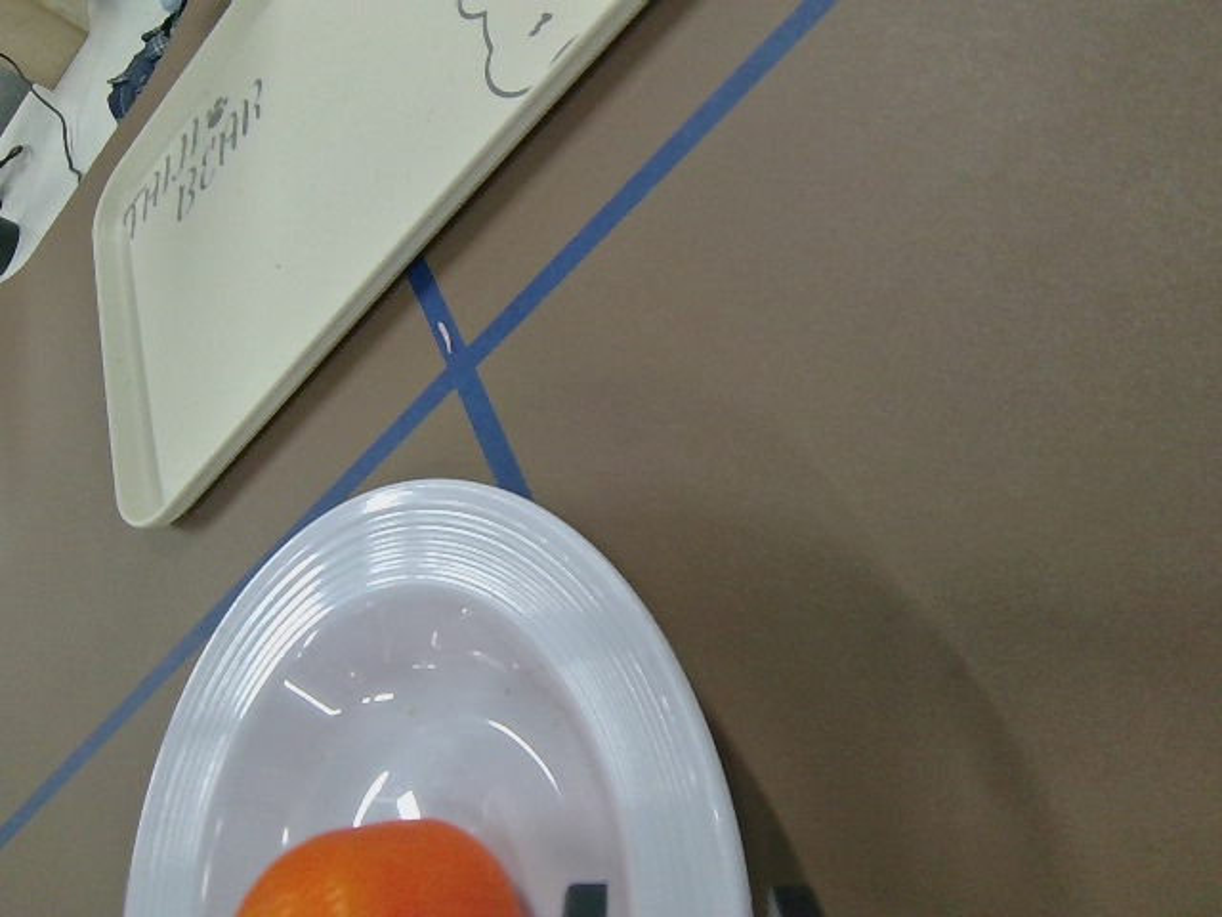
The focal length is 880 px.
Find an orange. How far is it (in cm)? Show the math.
Position in the image: (426, 868)
Edge pixels: (270, 868), (501, 868)
Apparent size = 501 - 270 = 231 px
Real size ≈ 5.2 cm
Distance = focal length × real size / apparent size = 880 × 5.2 / 231 = 19.8 cm
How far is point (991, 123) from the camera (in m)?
0.21
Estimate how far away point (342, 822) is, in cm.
24.6
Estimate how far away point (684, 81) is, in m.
0.28
